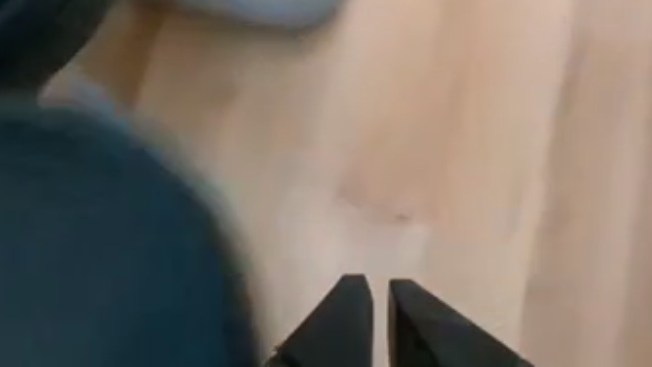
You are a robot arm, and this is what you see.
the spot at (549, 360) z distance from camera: 26.2 cm
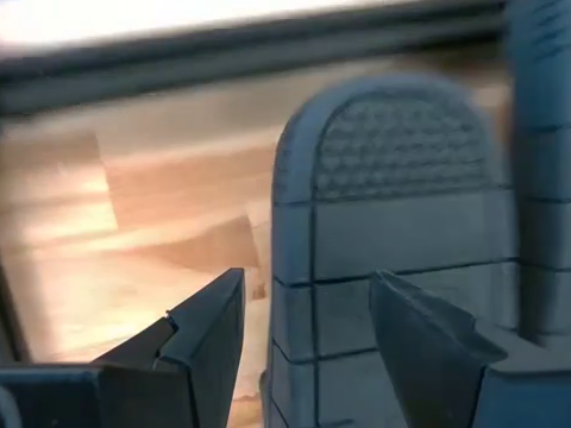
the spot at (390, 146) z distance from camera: 11.6 cm
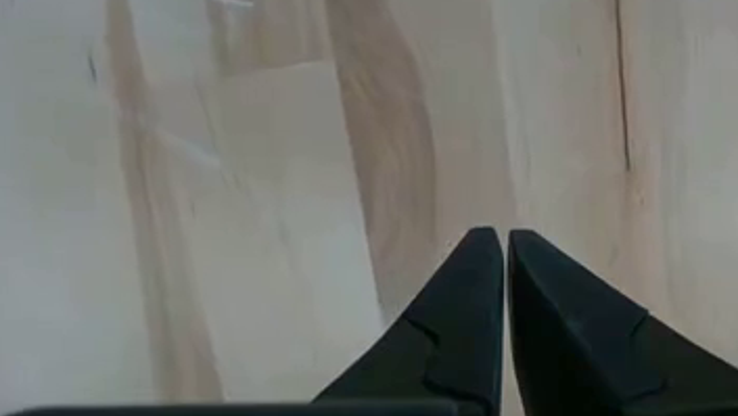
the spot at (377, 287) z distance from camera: 18.6 cm
